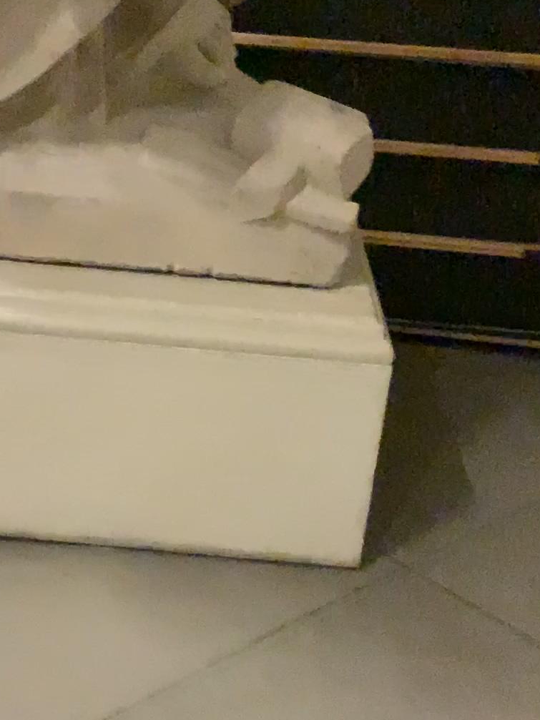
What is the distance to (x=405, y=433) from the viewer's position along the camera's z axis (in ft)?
8.93

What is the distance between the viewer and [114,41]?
2.16 m

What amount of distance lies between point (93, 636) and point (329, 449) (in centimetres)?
54

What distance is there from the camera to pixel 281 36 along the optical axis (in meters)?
3.18

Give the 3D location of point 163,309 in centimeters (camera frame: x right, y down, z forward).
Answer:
(-18, -9, 197)

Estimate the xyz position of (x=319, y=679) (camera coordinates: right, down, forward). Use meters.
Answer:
(0.08, 0.52, 1.84)

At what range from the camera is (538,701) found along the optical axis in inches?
73.0

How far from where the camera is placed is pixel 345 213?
209cm

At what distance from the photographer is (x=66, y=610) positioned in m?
1.94

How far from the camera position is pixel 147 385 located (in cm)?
200

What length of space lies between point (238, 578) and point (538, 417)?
1138 mm

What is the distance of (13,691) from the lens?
1.73m

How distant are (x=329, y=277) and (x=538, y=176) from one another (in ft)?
4.88

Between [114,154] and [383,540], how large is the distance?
0.90 m

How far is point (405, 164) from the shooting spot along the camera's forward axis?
327 cm

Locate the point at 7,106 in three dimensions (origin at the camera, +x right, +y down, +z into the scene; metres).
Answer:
(-0.47, -0.46, 2.05)
